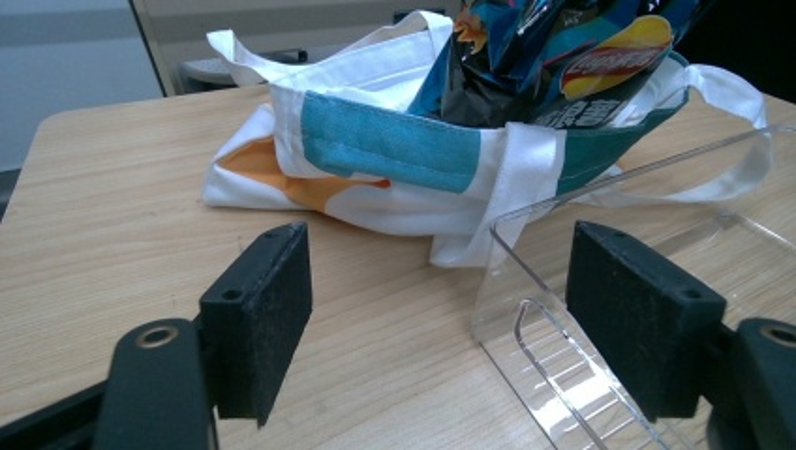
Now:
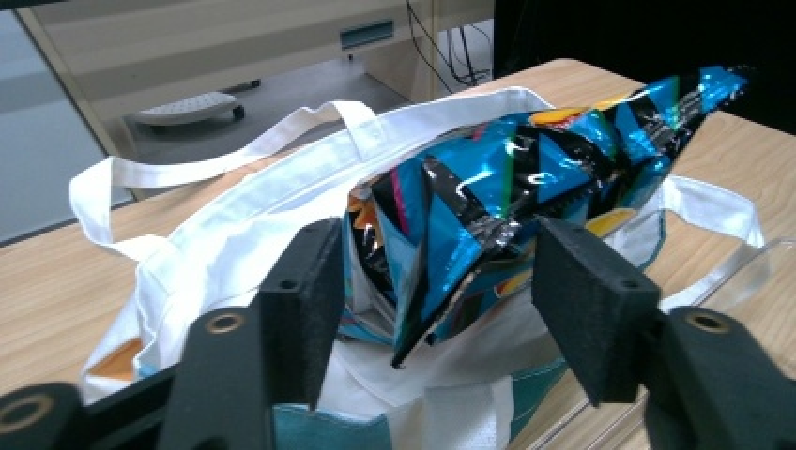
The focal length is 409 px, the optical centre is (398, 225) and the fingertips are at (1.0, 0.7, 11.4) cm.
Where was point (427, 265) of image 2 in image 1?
[520, 23]
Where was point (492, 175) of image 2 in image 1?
out of view
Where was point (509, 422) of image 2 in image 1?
[559, 174]
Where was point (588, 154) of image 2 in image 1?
out of view
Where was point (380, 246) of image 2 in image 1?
[477, 47]
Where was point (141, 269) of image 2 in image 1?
[274, 84]
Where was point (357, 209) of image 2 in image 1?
[461, 29]
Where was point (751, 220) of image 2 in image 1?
[759, 108]
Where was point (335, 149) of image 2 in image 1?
[415, 46]
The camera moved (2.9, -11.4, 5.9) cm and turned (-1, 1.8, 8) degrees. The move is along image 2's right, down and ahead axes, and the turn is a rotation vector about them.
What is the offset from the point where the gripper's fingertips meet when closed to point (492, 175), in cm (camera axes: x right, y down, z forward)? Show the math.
In image 1: out of view, so can't triangulate
Estimated depth ≈ 10.6 cm
Right of the camera = (x - centre x) × depth / focal length = (492 - 398) × 10.6 / 409 = 2.4 cm
Down from the camera = (y - centre y) × depth / focal length = (175 - 225) × 10.6 / 409 = -1.3 cm
From the fingertips = (right, down, depth) - fingertips = (2.4, -1.3, 10.6) - (1.0, 0.7, 11.4) = (1.4, -2.0, -0.8) cm
Would closing now pinch that exact spot? no
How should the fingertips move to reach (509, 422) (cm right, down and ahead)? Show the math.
In image 1: (559, 174)
Lens distortion: small
Without the rotation = (559, 174) rotated by (1, -1.8, -8) degrees = (536, 147)
Parallax in y = 147 - 422 = -275 px
Pixels from centre = 147 - 225 = -78 px
Depth = (focal length × move down - pixels from centre × move ahead) / parallax = (409 × (-11.4) - (-78) × 5.9) / (-275) = (-4662.6 - (-460.2)) / (-275) = -4202.4 / (-275) = 15.3 cm
Right of the camera = (x - centre x) × depth / focal length = (509 - 398) × 15.3 / 409 = 4.2 cm
Down from the camera = (y - centre y) × depth / focal length = (422 - 225) × 15.3 / 409 = 7.4 cm
From the fingertips = (right, down, depth) - fingertips = (4.2, 7.4, 15.3) - (1.0, 0.7, 11.4) = (3.2, 6.7, 3.9) cm
Would closing now pinch that exact spot? no
